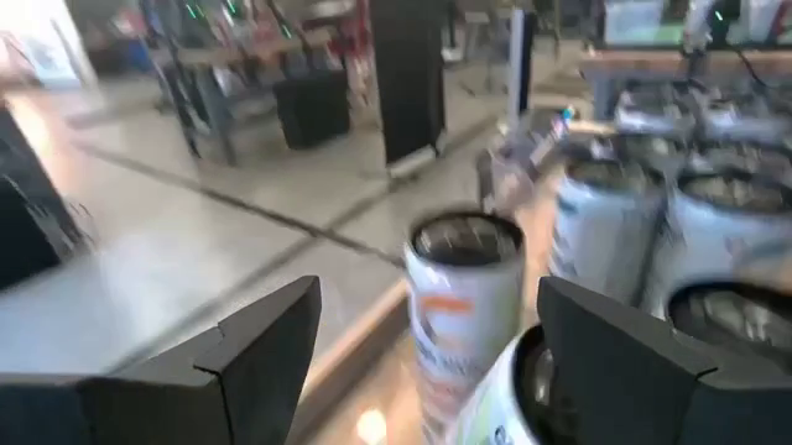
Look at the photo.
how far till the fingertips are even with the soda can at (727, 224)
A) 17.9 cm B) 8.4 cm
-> B
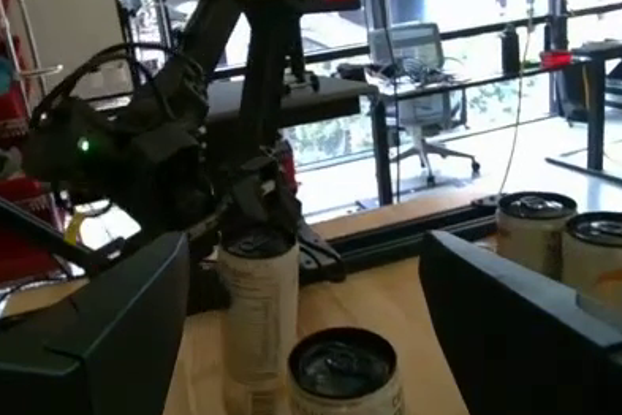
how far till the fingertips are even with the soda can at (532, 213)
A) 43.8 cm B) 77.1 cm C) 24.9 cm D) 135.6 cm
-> C
